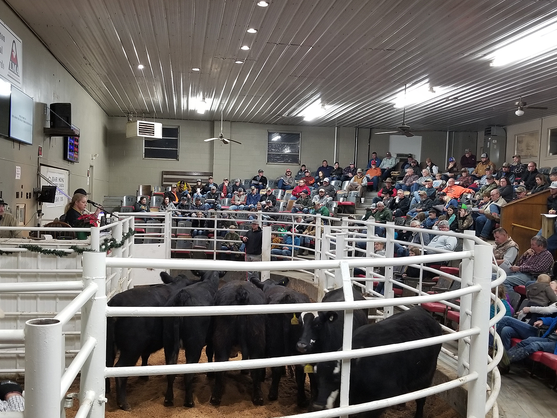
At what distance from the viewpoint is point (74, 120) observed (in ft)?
49.5

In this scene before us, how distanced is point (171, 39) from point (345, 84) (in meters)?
5.61

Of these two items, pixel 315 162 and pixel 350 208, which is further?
pixel 315 162

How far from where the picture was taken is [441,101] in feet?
55.8

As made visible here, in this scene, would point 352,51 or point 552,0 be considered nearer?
point 552,0

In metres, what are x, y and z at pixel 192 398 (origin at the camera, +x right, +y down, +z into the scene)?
(-0.78, 1.73, 4.68)

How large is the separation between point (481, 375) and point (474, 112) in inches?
699

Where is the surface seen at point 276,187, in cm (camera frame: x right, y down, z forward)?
(-9, -89, 2240)

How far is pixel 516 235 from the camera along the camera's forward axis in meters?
12.1

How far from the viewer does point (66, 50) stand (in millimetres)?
12094

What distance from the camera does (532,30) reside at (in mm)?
9937

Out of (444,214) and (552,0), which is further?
(444,214)

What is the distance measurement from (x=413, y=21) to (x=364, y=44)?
5.26 feet

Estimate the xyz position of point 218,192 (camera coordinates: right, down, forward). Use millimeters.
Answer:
(-2279, -590, 19782)

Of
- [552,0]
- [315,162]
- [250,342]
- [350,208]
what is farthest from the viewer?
[315,162]

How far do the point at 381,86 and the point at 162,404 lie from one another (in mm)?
12266

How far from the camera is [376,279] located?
589 centimetres

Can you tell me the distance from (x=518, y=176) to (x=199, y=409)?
47.7 feet

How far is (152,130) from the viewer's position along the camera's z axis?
20.0m

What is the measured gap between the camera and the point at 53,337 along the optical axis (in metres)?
1.26

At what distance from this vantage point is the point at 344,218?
8.57 metres

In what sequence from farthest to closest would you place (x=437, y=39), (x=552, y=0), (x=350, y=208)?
(x=350, y=208), (x=437, y=39), (x=552, y=0)

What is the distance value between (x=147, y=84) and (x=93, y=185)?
4838 mm
